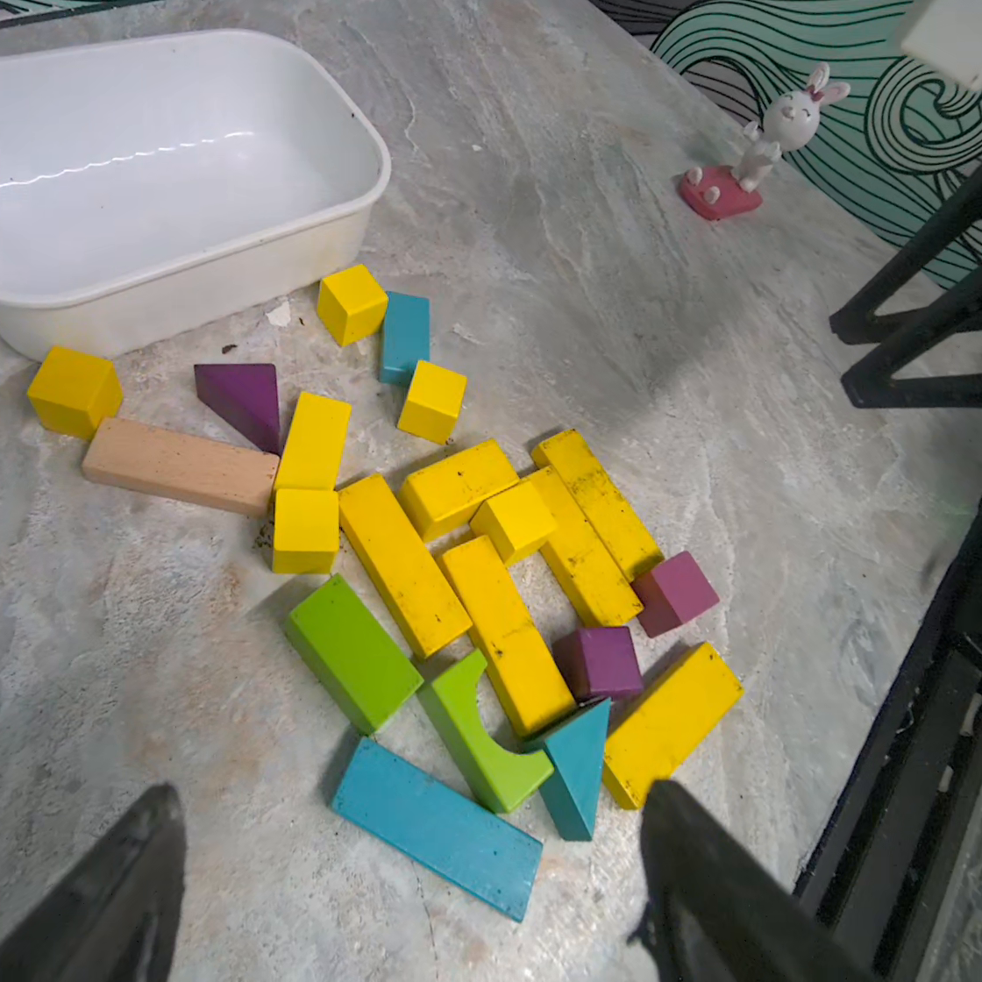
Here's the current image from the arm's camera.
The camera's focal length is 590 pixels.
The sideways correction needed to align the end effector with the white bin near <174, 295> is 12 cm to the left.
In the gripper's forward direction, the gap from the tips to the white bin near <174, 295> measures 24 cm.
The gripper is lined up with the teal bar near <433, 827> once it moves 1 cm to the right and 15 cm down.
